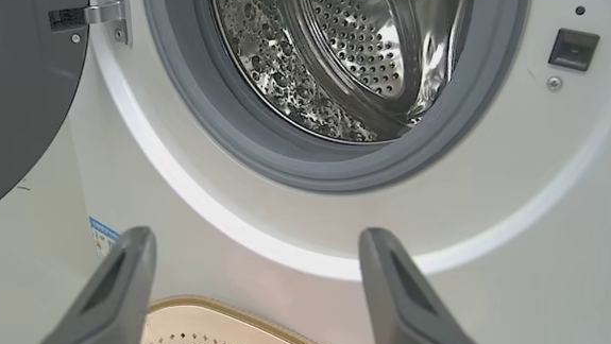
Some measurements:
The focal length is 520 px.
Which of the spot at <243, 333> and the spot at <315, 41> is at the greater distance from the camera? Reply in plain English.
Ranking the spot at <243, 333> and the spot at <315, 41> by depth, the farther comes out as the spot at <315, 41>.

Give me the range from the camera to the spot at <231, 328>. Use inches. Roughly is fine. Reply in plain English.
The depth of the spot at <231, 328> is 21 inches.

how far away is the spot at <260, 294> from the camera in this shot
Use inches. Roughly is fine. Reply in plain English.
The spot at <260, 294> appears at a camera distance of 21 inches.

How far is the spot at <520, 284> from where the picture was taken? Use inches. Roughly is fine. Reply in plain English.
The estimated depth of the spot at <520, 284> from the camera is 15 inches.

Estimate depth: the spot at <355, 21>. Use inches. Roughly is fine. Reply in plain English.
From where the picture was taken, the spot at <355, 21> is about 30 inches away.

